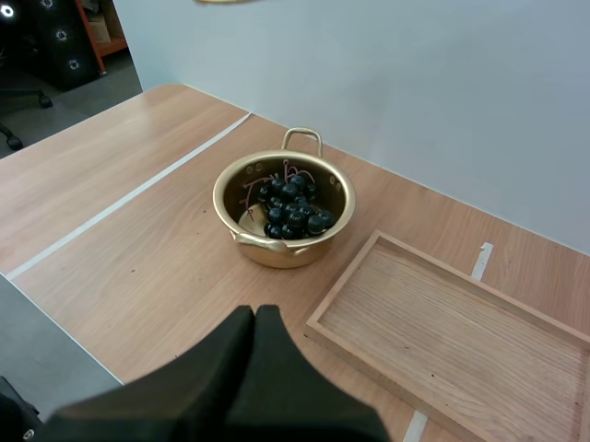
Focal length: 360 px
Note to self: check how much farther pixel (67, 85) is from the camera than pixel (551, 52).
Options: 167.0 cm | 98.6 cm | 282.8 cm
167.0 cm
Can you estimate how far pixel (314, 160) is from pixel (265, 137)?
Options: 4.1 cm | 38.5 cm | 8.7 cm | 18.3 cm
18.3 cm
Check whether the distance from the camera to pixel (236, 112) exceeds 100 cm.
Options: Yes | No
No
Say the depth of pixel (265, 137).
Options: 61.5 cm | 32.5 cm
61.5 cm
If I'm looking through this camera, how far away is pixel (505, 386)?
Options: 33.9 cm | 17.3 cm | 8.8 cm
33.9 cm
